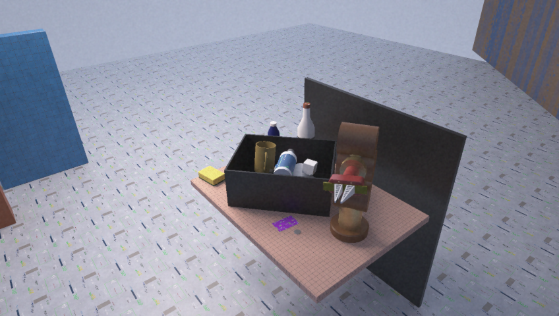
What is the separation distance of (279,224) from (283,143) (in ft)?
1.289

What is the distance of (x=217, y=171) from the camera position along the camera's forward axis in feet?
5.404

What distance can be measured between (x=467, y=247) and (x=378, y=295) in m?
0.653

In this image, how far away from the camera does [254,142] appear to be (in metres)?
1.662

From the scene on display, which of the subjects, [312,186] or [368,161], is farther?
[312,186]

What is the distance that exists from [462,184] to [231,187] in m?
1.876

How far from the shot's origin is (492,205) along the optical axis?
2419 millimetres

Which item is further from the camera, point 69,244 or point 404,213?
point 69,244

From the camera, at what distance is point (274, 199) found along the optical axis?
143.0cm

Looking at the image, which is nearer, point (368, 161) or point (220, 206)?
point (368, 161)

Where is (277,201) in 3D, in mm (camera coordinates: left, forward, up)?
(6, 1432, -167)

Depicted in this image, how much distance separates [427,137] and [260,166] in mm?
658

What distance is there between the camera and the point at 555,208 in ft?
7.806

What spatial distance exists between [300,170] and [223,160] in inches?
61.84

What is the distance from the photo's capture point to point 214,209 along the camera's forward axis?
2429 mm

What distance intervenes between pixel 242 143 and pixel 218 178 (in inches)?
7.16

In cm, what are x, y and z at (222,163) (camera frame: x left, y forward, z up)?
(44.2, 291.3, -4.3)

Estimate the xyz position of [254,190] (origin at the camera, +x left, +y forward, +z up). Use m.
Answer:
(0.096, 1.425, -0.124)

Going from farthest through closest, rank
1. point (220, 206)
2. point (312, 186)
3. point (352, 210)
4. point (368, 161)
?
point (220, 206)
point (312, 186)
point (352, 210)
point (368, 161)

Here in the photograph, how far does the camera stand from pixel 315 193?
54.26 inches

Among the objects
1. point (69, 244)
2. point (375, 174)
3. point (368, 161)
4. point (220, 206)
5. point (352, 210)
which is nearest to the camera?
point (368, 161)

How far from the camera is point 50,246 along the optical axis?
7.111ft

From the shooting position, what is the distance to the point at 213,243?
7.108 feet
